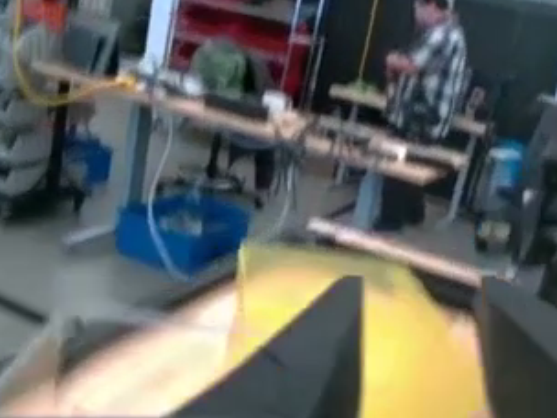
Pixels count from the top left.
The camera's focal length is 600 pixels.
Q: What's the as-the-crow-flies distance from pixel x=107, y=389 to pixel x=295, y=87? I need it in metres. Format: JSON
A: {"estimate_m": 4.74}
Q: What's the as-the-crow-flies distance from pixel x=143, y=391 to pixel x=352, y=44? I need it in metres. Format: JSON
A: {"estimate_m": 4.75}
Q: What's the as-the-crow-flies distance from pixel x=88, y=61 to pixel x=37, y=55? I need it in metres. Format: JSON
A: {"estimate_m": 0.27}
Q: Pixel x=66, y=255 closer than pixel x=352, y=44? Format: JSON
A: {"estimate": true}
Q: Pixel x=37, y=55 vs pixel x=143, y=391: is the first one farther from the camera? Format: JSON
A: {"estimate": true}
Q: Please report the distance between the lens and pixel x=88, y=61. I need it in metres. Format: JSON
A: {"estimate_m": 2.77}
Q: Which one's further back, pixel x=295, y=87 or pixel x=107, y=389? Format: JSON
A: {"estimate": "pixel x=295, y=87"}
